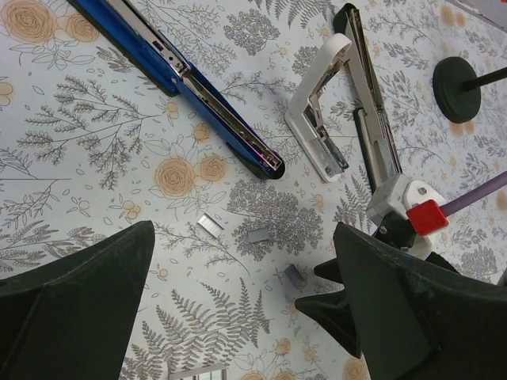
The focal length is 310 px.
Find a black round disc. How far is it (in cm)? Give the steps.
Location: (460, 104)
Edges: (448, 58), (464, 122)
Apparent span = sqrt((464 - 448)**2 + (122 - 58)**2) = 66 px
Real span ~ 11.1 cm
Distance from the camera = focal length * real span / apparent span = 310 * 11.1 / 66 = 52.1 cm
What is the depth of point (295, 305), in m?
0.33
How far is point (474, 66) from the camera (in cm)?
57.7
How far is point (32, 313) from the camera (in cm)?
6.6
